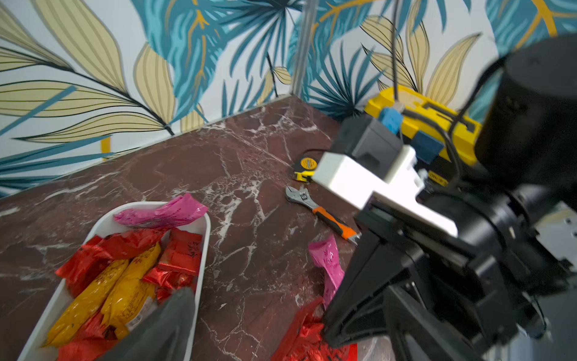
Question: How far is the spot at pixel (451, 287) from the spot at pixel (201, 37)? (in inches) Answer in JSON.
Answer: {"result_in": 25.3}

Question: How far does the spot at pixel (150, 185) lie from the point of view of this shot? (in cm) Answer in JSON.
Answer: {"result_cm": 44.3}

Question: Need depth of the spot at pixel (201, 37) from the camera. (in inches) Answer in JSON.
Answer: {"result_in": 20.2}

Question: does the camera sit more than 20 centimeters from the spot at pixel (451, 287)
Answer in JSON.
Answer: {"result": false}

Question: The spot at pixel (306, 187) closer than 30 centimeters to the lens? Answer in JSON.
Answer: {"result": false}

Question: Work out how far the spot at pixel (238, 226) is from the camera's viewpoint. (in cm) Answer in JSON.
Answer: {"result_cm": 41.8}

